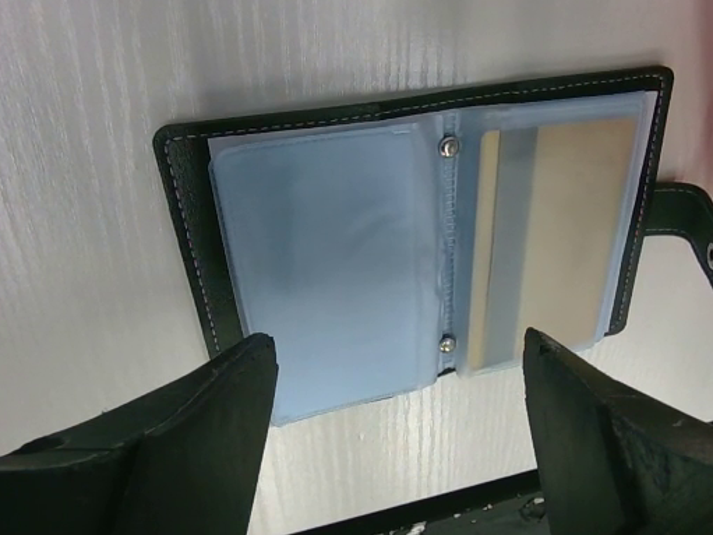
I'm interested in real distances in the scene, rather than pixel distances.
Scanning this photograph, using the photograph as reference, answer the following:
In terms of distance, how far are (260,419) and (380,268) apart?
58 millimetres

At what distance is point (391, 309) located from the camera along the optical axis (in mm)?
174

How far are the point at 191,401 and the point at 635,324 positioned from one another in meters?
0.193

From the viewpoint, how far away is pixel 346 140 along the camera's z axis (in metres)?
0.147

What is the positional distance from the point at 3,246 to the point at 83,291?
2.2 cm

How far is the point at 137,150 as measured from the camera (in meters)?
0.141

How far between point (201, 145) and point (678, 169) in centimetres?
16.4

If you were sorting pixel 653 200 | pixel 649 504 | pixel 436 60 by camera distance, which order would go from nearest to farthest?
pixel 649 504 → pixel 436 60 → pixel 653 200

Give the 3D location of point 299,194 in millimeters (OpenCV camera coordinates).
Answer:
(-15, -20, 150)

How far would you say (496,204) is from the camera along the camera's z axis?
0.542ft

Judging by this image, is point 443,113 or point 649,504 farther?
point 443,113

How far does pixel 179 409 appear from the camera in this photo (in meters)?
0.092

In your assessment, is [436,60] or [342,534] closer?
[436,60]

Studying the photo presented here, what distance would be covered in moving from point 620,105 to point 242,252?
0.122 meters

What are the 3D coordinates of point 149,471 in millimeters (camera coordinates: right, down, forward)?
(-29, 28, 77)

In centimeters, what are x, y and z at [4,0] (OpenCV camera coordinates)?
(-7.5, -5.7, 12.1)

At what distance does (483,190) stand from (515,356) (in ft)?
0.225

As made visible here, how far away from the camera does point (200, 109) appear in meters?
0.141

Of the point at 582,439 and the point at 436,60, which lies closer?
the point at 582,439

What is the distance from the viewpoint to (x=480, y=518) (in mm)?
253

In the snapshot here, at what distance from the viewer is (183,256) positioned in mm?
153

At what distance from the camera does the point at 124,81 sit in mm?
134

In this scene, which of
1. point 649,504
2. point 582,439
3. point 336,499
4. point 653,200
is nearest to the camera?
point 649,504
